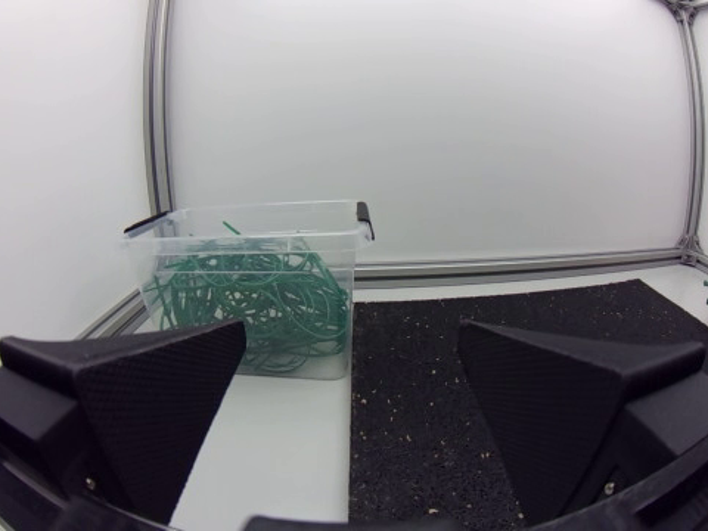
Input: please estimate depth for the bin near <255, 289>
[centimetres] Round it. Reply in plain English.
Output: The camera sees the bin near <255, 289> at a depth of 32 centimetres.
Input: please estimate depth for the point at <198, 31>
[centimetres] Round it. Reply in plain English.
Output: The camera sees the point at <198, 31> at a depth of 49 centimetres.
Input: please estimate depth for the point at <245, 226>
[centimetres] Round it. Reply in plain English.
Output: The camera sees the point at <245, 226> at a depth of 46 centimetres.
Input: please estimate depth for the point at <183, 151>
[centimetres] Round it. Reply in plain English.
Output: The camera sees the point at <183, 151> at a depth of 57 centimetres.
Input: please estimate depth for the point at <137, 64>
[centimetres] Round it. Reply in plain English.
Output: The camera sees the point at <137, 64> at a depth of 44 centimetres.
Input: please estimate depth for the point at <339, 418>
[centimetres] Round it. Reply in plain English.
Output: The camera sees the point at <339, 418> at a depth of 31 centimetres.
